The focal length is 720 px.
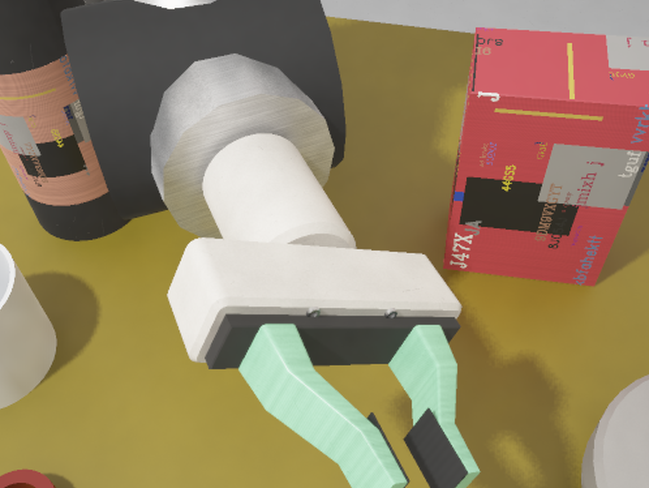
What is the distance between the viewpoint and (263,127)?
0.309 m

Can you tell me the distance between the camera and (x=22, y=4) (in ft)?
1.328

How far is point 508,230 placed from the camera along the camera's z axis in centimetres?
47.8

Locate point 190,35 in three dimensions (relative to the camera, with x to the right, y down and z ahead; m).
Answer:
(-0.059, -0.092, 0.319)

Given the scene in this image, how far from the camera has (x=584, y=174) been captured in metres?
0.431

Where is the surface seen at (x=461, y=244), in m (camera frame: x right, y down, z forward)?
(0.094, 0.001, 0.497)

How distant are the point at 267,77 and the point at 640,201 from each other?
0.360m

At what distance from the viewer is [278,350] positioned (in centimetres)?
22.4

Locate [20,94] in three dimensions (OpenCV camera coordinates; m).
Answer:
(-0.188, -0.092, 0.443)

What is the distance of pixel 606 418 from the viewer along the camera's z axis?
1.336 feet

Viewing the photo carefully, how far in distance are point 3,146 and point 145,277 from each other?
132mm

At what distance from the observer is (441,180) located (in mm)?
577

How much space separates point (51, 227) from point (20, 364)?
133 mm

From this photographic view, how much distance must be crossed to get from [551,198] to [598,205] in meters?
0.028

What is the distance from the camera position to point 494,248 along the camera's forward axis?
0.494m

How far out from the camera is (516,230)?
47.7 cm
